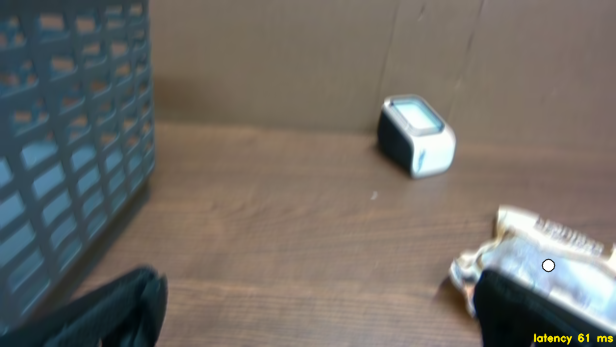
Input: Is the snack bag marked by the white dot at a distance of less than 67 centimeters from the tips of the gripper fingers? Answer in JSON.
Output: {"answer": true}
